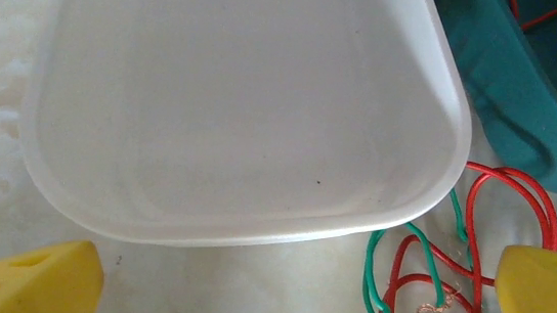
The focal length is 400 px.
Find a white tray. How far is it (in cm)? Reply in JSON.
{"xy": [244, 83], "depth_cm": 22.7}
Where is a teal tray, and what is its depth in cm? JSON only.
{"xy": [542, 84], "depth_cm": 17.0}
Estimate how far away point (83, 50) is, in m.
0.178
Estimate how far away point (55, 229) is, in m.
0.178
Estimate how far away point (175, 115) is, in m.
0.213
